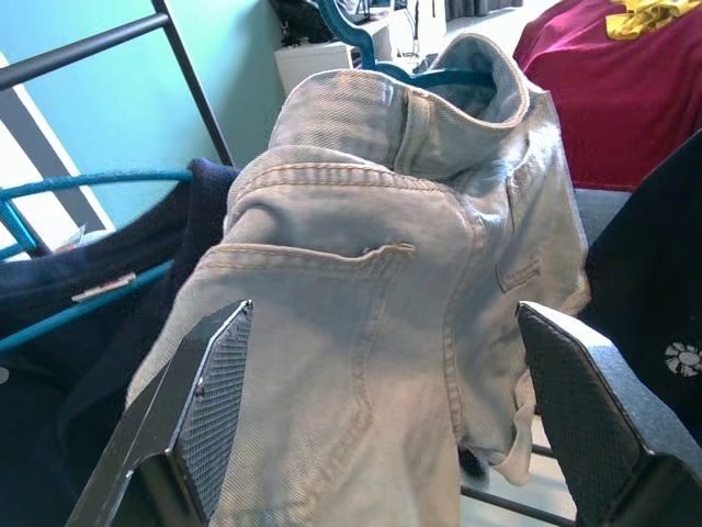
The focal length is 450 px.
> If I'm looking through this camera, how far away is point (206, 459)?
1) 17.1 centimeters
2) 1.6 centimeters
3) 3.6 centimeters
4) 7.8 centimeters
4)
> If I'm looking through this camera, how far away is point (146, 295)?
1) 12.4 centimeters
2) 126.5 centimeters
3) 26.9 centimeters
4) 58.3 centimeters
3)
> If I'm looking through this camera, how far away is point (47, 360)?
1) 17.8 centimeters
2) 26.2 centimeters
2)
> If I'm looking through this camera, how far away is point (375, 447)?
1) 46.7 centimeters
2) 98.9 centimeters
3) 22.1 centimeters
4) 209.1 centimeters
3)
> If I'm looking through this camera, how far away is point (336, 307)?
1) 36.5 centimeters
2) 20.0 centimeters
2)
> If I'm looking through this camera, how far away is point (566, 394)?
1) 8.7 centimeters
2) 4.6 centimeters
1)
